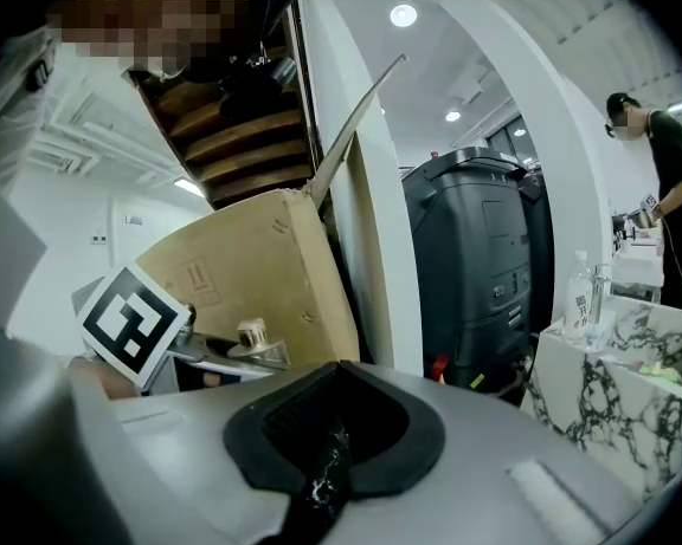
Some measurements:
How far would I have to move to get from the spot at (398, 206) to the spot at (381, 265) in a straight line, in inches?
approx. 6.5 inches
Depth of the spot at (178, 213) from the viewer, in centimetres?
approx. 241.0 centimetres
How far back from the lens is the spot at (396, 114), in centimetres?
approx. 461.0 centimetres
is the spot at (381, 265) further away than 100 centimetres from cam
no
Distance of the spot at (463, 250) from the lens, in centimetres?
approx. 52.9 centimetres
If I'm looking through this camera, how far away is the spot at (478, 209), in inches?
approx. 19.4 inches
